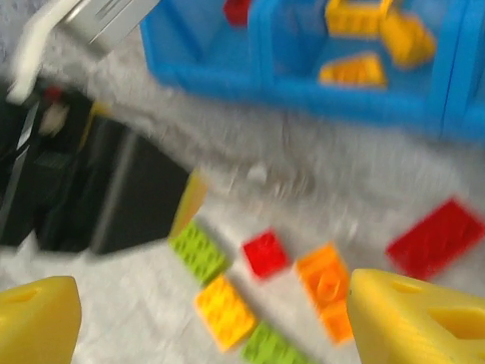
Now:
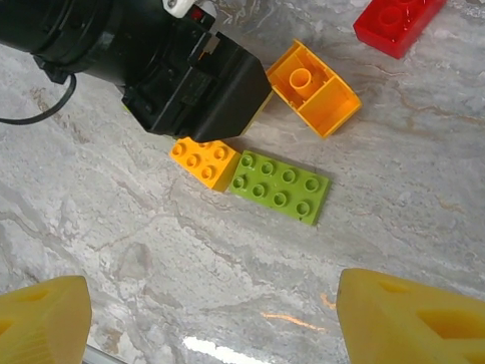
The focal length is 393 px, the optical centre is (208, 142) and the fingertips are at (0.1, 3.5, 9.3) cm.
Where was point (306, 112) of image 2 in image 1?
[327, 318]
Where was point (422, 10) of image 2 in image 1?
[446, 255]
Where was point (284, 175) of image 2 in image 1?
[292, 363]
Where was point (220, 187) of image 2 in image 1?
[231, 349]
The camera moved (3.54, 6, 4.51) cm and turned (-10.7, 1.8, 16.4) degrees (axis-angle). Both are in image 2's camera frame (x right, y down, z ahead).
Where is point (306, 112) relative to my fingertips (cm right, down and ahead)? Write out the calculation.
Same point in image 1: (327, 318)
Lens distortion: small
Without the rotation = (327, 318) rotated by (10.7, -1.8, -16.4) degrees = (340, 200)
Shift in y = 200 - 112 = 88 px
Pixels from centre = 200 - 142 = 58 px
Depth = (focal length * move down - pixels from centre * move ahead) / shift = (393 * 6 - 58 * 4.51) / 88 = (2358 - 261.58) / 88 = 2096.42 / 88 = 23.8 cm
Right of the camera = (x - centre x) * depth / focal length = (306 - 208) * 23.8 / 393 = 5.9 cm
Down from the camera = (y - centre y) * depth / focal length = (112 - 142) * 23.8 / 393 = -1.8 cm
Offset = (right, down, depth) - fingertips = (5.9, -1.8, 23.8) - (0.1, 3.5, 9.3) = (5.8, -5.3, 14.5) cm
Would the fingertips close on that exact spot? no
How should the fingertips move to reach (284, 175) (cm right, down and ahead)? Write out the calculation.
Same point in image 1: (292, 363)
Lens distortion: small
Without the rotation = (292, 363) rotated by (10.7, -1.8, -16.4) degrees = (318, 247)
Shift in y = 247 - 175 = 72 px
Pixels from centre = 247 - 142 = 105 px
Depth = (focal length * move down - pixels from centre * move ahead) / shift = (393 * 6 - 105 * 4.51) / 72 = (2358 - 473.55) / 72 = 1884.45 / 72 = 26.2 cm
Right of the camera = (x - centre x) * depth / focal length = (284 - 208) * 26.2 / 393 = 5.1 cm
Down from the camera = (y - centre y) * depth / focal length = (175 - 142) * 26.2 / 393 = 2.2 cm
Offset = (right, down, depth) - fingertips = (5.1, 2.2, 26.2) - (0.1, 3.5, 9.3) = (5.0, -1.3, 16.9) cm
Would the fingertips close on that exact spot? no
